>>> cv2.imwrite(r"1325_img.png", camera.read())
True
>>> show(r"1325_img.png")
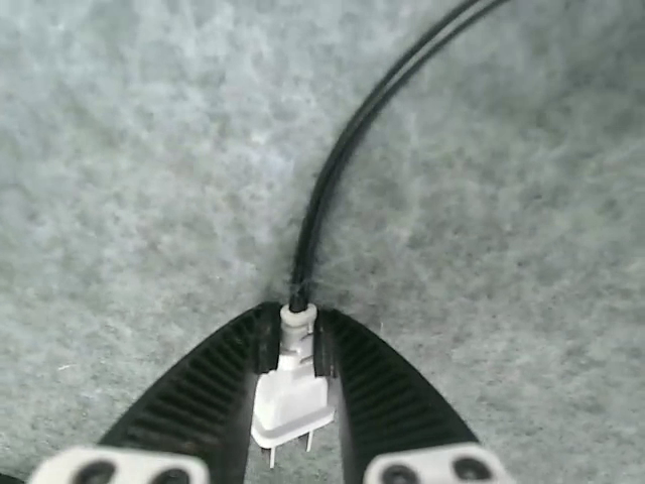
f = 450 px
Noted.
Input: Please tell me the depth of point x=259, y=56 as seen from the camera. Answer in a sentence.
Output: It's 7.9 cm away.
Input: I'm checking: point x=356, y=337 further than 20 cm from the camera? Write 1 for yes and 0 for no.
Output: 0
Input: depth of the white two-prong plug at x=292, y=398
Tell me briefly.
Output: Somewhere near 12.4 cm.
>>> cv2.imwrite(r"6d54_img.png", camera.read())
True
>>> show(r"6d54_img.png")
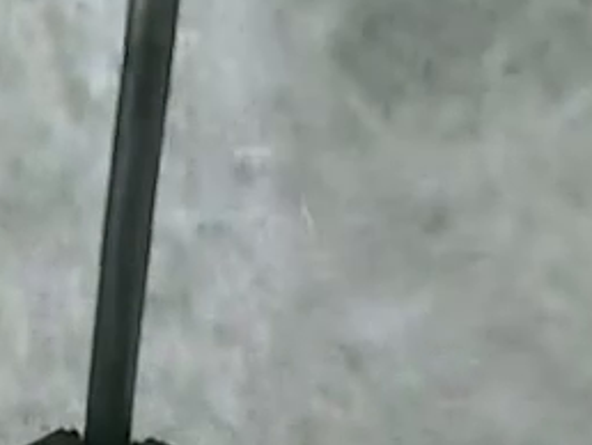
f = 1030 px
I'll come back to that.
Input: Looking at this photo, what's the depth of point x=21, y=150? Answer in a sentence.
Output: It's 15.7 cm away.
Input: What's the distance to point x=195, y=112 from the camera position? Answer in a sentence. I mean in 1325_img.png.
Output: It's roughly 8.6 cm from the lens.
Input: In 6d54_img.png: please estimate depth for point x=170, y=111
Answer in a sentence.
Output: It's 15.5 cm away.
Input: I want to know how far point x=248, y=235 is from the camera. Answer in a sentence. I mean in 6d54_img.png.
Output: The camera is 17.0 cm from point x=248, y=235.
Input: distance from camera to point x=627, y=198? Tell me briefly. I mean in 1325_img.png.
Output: Maybe 9.1 cm.
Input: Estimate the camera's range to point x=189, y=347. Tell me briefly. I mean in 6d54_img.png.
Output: Estimated at 18.5 cm.
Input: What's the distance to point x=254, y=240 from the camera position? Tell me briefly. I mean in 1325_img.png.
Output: Approximately 10.4 cm.
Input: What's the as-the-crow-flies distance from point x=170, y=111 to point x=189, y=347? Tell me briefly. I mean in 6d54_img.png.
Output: Looks like 4.9 cm.
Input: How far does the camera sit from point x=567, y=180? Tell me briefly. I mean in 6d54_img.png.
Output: Somewhere near 16.7 cm.
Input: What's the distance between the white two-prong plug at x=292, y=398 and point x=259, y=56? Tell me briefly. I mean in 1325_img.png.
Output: About 8.7 cm, straight-line.
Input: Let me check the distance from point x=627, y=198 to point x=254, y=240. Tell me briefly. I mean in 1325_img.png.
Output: 7.8 cm
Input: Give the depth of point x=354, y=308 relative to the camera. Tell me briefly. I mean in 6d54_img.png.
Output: Roughly 18.0 cm.
